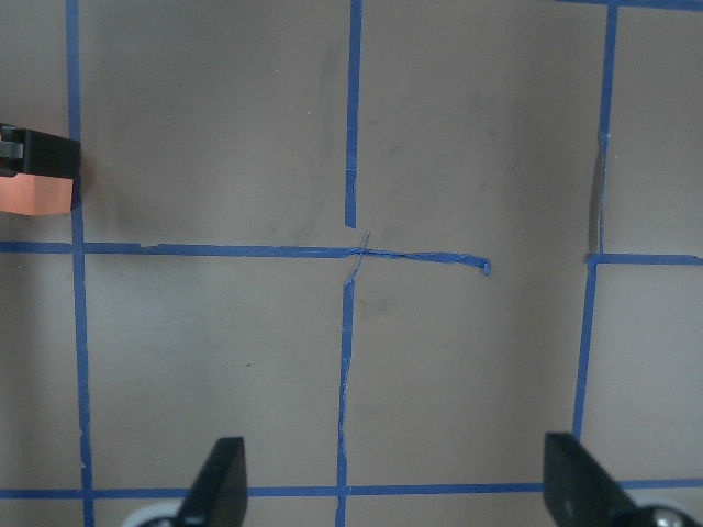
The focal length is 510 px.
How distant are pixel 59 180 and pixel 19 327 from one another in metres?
0.145

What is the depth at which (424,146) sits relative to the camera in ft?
1.523

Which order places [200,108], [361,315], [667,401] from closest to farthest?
[200,108] → [361,315] → [667,401]

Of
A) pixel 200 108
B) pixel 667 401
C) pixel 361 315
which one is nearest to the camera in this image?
pixel 200 108

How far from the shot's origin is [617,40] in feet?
1.521

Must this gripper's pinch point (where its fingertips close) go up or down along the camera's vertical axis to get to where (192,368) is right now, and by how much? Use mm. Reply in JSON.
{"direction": "down", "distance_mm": 39}

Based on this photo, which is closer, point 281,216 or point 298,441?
point 281,216

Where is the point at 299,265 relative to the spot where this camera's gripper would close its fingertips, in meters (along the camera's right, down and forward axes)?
(-0.062, -0.058, 0.311)

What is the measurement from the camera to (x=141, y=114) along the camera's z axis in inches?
17.41

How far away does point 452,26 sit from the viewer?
451 millimetres

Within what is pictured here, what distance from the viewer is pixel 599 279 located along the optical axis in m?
0.495

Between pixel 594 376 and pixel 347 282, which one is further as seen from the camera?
pixel 594 376

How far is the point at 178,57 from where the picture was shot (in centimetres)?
43.8

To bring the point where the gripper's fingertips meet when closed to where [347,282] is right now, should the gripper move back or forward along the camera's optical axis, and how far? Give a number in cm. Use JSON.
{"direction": "forward", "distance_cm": 31.6}

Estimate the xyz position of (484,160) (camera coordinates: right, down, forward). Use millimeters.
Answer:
(122, -96, 470)

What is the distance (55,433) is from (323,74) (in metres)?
0.413

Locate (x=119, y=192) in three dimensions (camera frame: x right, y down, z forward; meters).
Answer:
(-0.206, -0.064, 0.450)

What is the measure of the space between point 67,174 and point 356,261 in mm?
256

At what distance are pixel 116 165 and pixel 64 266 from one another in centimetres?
10.3

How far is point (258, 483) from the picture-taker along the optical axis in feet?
1.635

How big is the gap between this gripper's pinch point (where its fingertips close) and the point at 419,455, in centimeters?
37.4

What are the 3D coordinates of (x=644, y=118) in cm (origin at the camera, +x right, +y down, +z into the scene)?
(27.3, -13.8, 47.6)

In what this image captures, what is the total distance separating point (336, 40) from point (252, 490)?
16.91 inches

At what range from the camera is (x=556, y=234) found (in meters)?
0.485

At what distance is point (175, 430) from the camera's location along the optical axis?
0.484 meters

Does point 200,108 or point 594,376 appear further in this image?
point 594,376

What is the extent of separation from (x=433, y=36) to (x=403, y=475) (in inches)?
16.44
